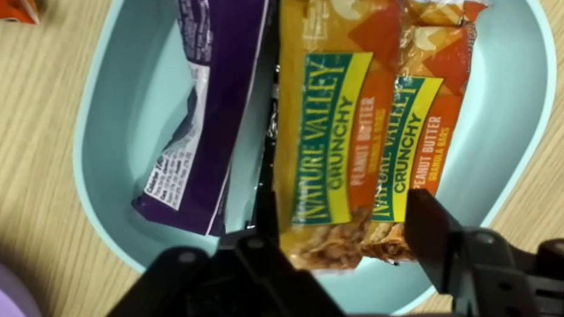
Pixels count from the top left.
As for the blue tray near (513, 101) and point (335, 187), the farther away is the blue tray near (513, 101).
By my estimate, the granola bar near (334, 125) is 160 mm from the camera.
The image puts point (415, 145) at a depth of 194 mm.
Relative to the camera, point (42, 19) sits at a depth of 198 mm.
